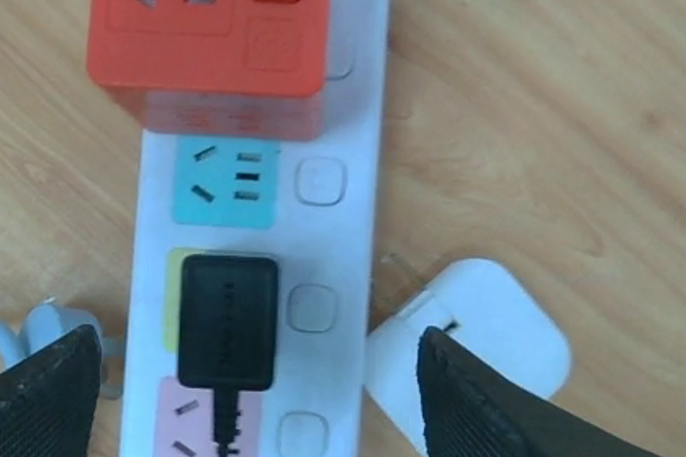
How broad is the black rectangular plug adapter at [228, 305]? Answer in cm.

Around 2.6 centimeters, I'd say.

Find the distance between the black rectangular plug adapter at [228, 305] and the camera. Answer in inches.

7.2 inches or so.

